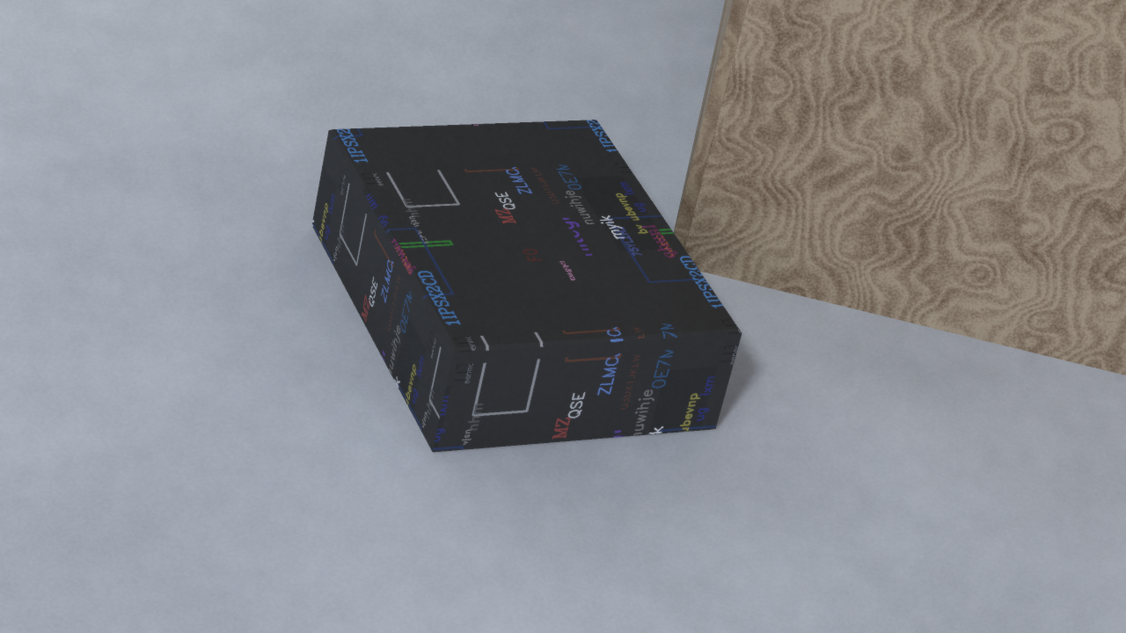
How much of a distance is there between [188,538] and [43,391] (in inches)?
2.25

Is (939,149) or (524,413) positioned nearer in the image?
(524,413)

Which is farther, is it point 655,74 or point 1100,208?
point 655,74

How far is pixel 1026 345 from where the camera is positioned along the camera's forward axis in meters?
0.783

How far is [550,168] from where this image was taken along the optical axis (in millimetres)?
755

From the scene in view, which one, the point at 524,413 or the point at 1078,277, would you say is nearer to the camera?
the point at 524,413

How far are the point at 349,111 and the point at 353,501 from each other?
0.542 ft

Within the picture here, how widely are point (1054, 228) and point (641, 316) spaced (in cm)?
11.8

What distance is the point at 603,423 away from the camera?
2.344ft

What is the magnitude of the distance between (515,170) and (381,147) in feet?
0.107

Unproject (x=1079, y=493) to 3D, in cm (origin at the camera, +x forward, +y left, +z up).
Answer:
(73.7, -12.3, -4.2)

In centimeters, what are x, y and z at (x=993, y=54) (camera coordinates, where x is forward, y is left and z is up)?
(74.1, -10.3, 6.2)

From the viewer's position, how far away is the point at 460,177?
0.744m

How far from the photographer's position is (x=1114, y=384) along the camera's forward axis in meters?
0.779

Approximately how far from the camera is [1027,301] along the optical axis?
77.6 cm

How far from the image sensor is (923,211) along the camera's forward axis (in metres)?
0.767

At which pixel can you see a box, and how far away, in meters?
[522,284], 0.711 meters

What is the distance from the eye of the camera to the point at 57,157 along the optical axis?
771mm
